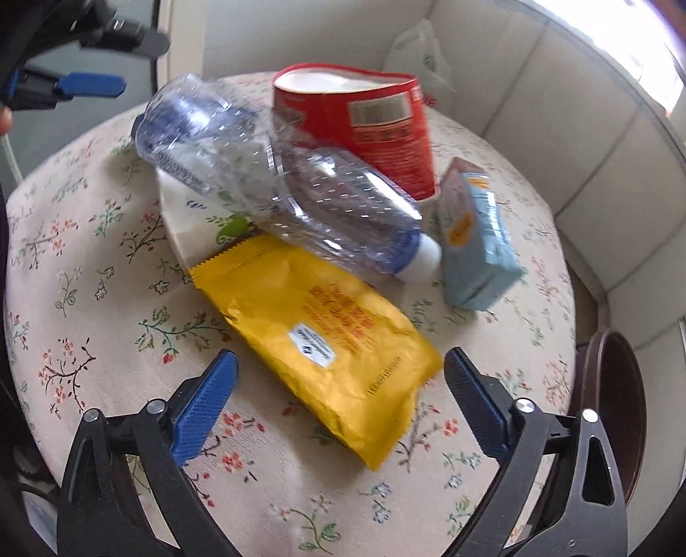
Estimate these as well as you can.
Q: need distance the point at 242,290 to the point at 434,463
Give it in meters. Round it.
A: 0.14 m
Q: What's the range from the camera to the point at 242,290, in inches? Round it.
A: 5 in
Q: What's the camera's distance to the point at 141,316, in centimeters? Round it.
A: 11 cm
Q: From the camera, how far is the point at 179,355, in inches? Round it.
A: 4 in
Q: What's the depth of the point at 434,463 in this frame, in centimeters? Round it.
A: 11 cm
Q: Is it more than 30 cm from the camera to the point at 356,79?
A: no
